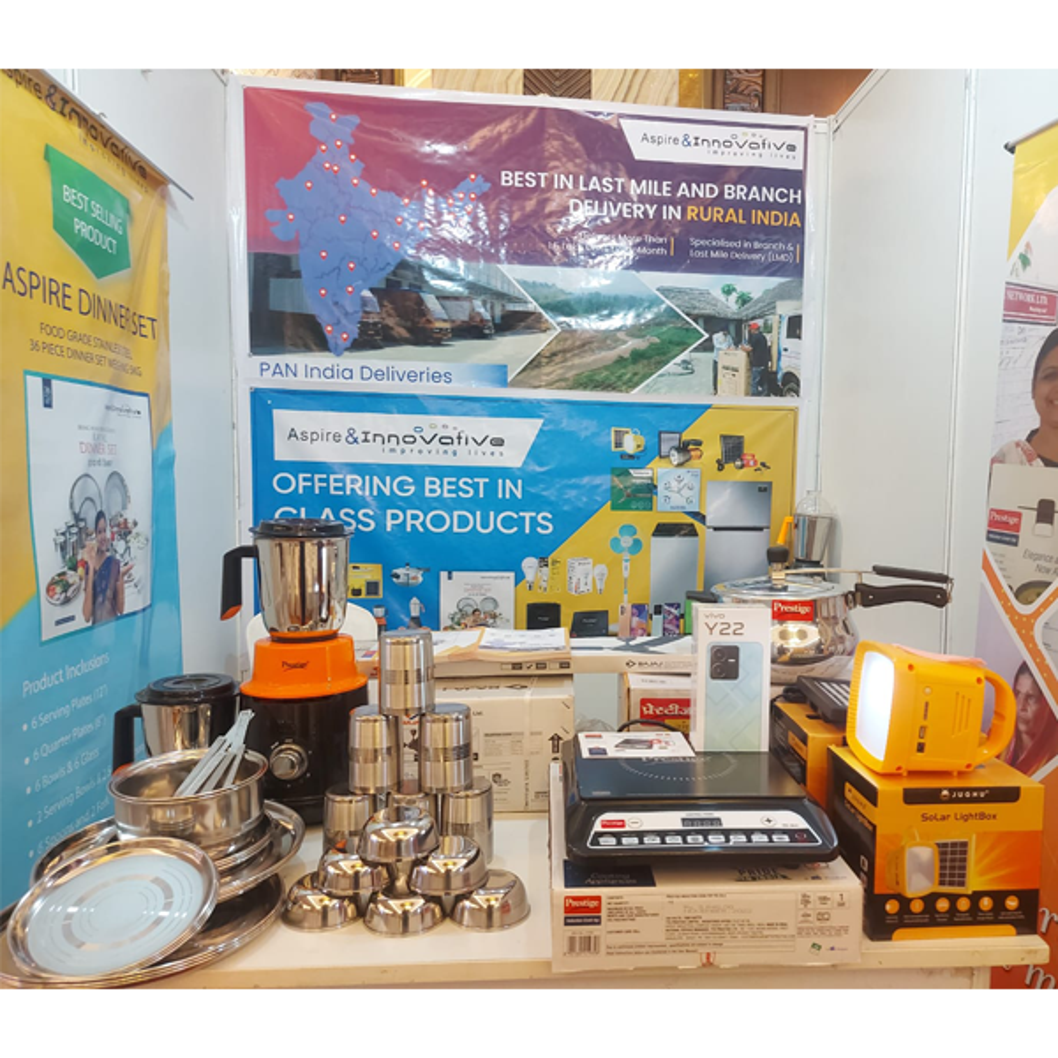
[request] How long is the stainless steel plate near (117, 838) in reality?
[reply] around 0.306 m
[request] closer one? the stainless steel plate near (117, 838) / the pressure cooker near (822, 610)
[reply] the stainless steel plate
